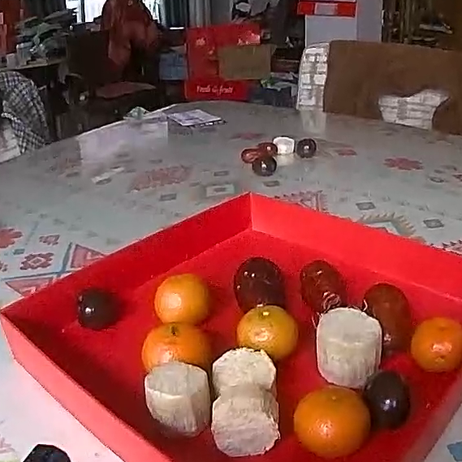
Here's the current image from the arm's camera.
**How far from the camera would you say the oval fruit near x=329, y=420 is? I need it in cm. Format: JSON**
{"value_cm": 20.8}

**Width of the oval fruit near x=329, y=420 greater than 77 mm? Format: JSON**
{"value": false}

